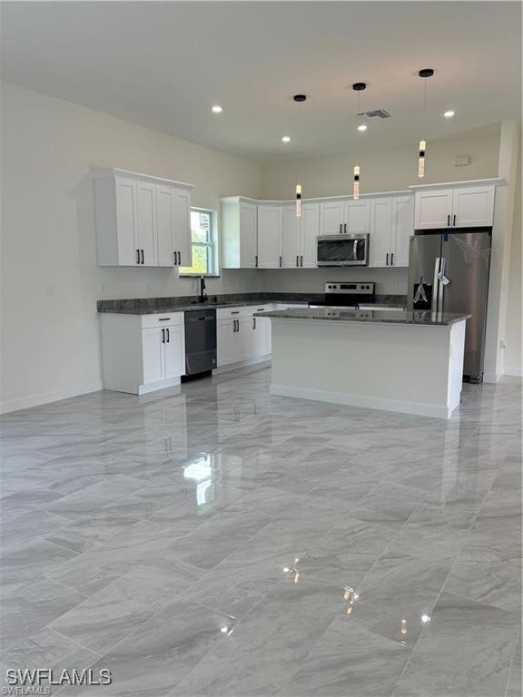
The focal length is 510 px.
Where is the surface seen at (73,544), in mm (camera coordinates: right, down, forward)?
(-943, 979, 2537)

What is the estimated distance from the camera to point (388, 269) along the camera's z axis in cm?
756

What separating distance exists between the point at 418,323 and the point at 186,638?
3.39m

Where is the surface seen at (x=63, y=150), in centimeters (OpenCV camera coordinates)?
(-209, -209, 534)

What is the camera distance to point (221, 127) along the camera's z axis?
6.29 meters

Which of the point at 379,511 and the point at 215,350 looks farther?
the point at 215,350

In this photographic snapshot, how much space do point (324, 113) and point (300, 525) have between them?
472cm

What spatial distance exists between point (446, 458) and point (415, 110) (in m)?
3.91

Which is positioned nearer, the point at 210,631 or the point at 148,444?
the point at 210,631

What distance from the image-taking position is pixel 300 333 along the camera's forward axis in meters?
5.40

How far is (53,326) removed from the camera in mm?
5359

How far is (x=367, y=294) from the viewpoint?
7.61m

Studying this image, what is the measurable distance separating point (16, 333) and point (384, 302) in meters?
4.96

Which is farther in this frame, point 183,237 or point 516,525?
point 183,237

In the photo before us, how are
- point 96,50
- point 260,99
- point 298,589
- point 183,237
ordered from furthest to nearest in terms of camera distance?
point 183,237 > point 260,99 > point 96,50 > point 298,589

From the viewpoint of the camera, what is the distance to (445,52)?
4066 mm

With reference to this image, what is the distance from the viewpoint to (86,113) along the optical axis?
554 centimetres

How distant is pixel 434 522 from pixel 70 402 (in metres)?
3.98

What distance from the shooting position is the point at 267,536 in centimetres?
260

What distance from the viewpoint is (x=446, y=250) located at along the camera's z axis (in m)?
6.19

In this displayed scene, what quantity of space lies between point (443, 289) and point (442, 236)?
650 mm

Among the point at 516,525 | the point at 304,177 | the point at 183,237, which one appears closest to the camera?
the point at 516,525

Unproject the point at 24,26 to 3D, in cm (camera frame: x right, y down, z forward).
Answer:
(-170, -231, 364)
